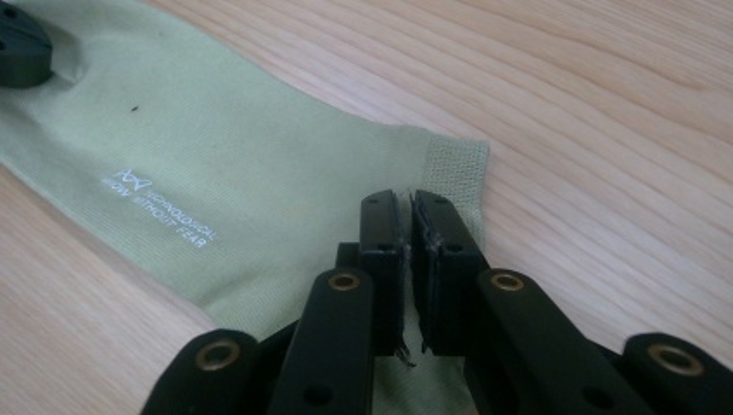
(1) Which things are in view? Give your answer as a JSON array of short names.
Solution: ["green sock", "black gripper", "wood-grain surface", "black object at the top left edge"]
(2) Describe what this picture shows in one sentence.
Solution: A black gripper is at the ribbed end of a pale green sock with white printing, which lies on a light wood-grain surface.
(3) please estimate depth for the surface at <317, 308>
Roughly is fine. Answer in a sentence.
Solution: From the viewpoint of this photo, the surface at <317, 308> is 0.06 m away.
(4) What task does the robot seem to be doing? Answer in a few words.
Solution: Handling a sock
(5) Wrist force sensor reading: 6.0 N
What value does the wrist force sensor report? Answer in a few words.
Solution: 6.0 N
(6) Which is nearer in depth, the surface at <685, 113> or the sock near <216, 163>? Answer in a sentence.
Solution: Depth-wise, of the surface at <685, 113> and the sock near <216, 163>, the nearer is the sock near <216, 163>.
